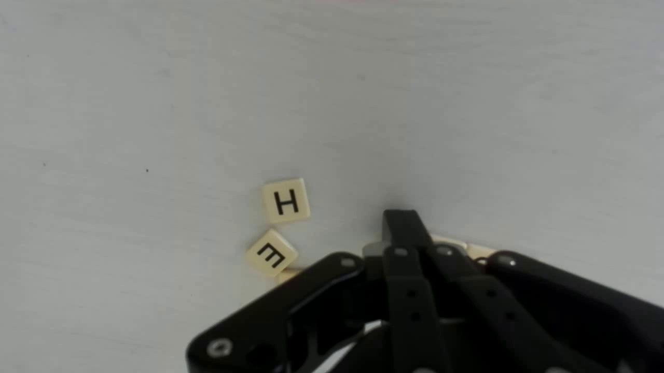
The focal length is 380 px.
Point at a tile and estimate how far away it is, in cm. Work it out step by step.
Pixel: (271, 254)
Opposite edges: (257, 240), (285, 268)
Apparent span = sqrt((285 - 257)**2 + (268 - 240)**2) = 40 px
Physical span ~ 1.9 cm
Distance = focal length * physical span / apparent span = 380 * 1.9 / 40 = 18.1 cm
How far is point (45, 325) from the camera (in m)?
0.20
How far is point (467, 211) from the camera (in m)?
0.17
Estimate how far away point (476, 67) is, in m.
0.15
